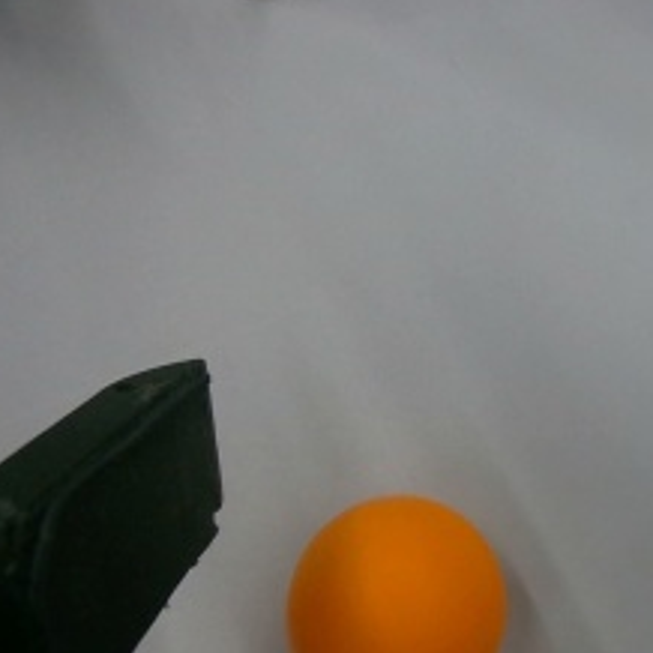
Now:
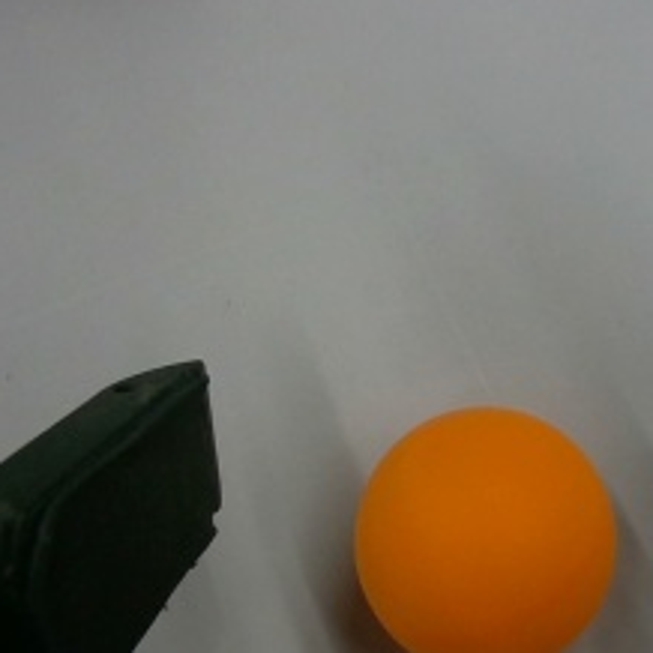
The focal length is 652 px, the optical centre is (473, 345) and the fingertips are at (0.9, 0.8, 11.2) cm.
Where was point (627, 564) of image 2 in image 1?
[518, 626]
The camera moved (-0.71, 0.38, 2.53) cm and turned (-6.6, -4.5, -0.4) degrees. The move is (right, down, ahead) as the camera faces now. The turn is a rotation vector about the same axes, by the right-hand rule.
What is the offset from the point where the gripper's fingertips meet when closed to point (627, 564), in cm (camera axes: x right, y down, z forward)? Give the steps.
Same point in image 1: (518, 626)
Lens distortion: small
Without the rotation = (518, 626) rotated by (6.6, 4.5, 0.4) degrees = (565, 543)
Parallax in x = 565 - 627 = -62 px
Pixels from centre = 565 - 473 = 92 px
Depth = (focal length * move right - pixels from centre * move ahead) / parallax = (652 * (-0.71) - 92 * 2.53) / (-62) = (-462.92 - 232.76) / (-62) = -695.68 / (-62) = 11.2 cm
Right of the camera = (x - centre x) * depth / focal length = (627 - 473) * 11.2 / 652 = 2.6 cm
Down from the camera = (y - centre y) * depth / focal length = (564 - 345) * 11.2 / 652 = 3.8 cm
From the fingertips = (right, down, depth) - fingertips = (2.6, 3.8, 11.2) - (0.9, 0.8, 11.2) = (1.7, 3.0, 0.0) cm
Between the fingers? no
